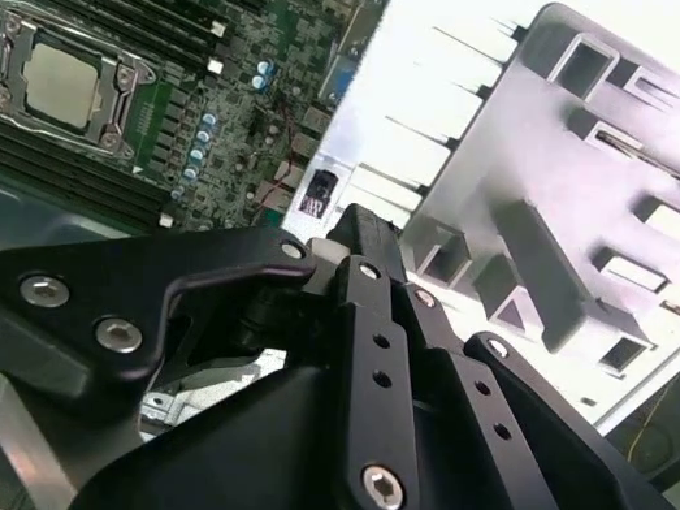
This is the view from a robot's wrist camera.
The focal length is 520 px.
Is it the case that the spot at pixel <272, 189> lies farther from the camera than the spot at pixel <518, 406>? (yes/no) Yes.
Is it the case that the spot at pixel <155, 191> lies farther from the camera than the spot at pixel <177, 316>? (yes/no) Yes.
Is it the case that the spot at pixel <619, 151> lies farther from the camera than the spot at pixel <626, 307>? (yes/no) No.
